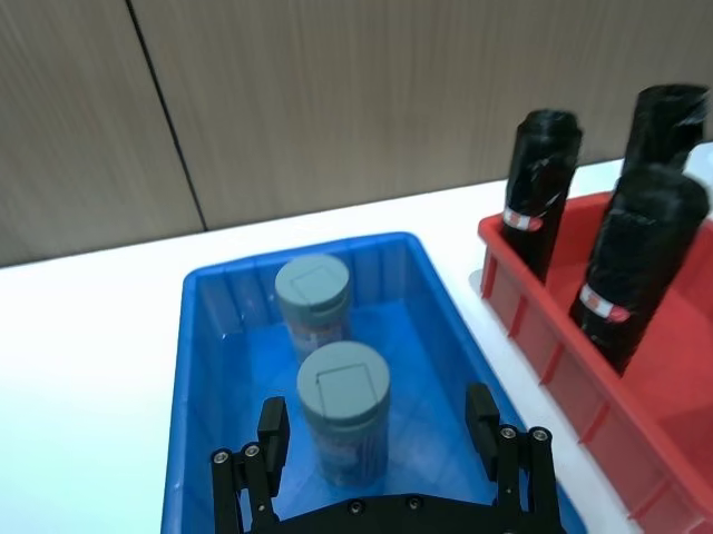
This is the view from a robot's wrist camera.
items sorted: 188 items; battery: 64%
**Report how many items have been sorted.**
188 items

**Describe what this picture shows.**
A black gripper is over a blue plastic bin holding two grey-lidded containers, next to a red bin with three black-wrapped cylindrical objects on a white surface.

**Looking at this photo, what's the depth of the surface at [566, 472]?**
0.270 meters

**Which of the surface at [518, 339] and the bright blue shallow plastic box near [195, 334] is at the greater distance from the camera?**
the surface at [518, 339]

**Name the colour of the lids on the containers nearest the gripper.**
Grey

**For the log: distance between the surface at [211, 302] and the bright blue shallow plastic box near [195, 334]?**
0.052 meters

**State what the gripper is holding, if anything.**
Nothing; its jaws are open

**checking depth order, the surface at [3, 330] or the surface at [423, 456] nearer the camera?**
the surface at [423, 456]

